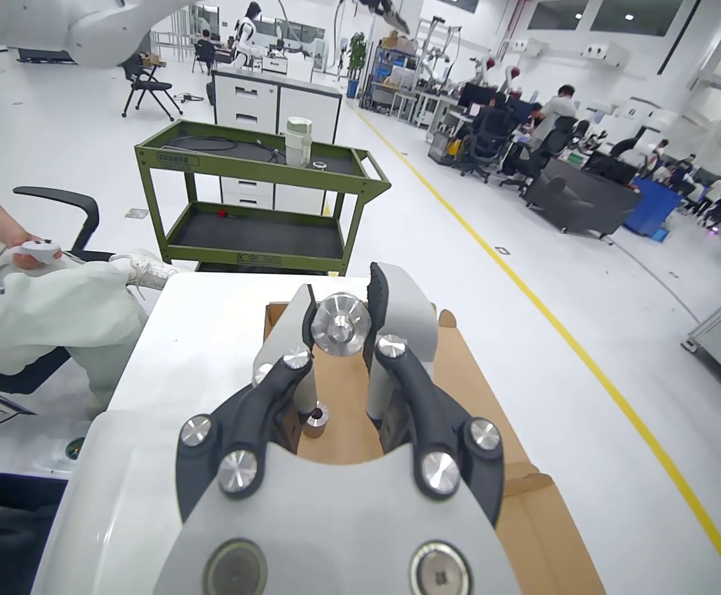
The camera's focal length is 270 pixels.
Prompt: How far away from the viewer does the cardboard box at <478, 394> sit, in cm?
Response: 53.8 centimetres or so.

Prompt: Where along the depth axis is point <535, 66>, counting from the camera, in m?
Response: Roughly 5.004 metres from the viewpoint.

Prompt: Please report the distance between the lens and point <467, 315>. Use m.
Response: Depth: 1.618 metres.

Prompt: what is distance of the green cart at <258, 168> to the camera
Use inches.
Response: It's roughly 30.0 inches from the lens.

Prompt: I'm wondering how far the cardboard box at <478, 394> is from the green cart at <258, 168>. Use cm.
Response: About 79.7 centimetres apart.

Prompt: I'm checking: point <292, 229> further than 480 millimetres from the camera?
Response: yes

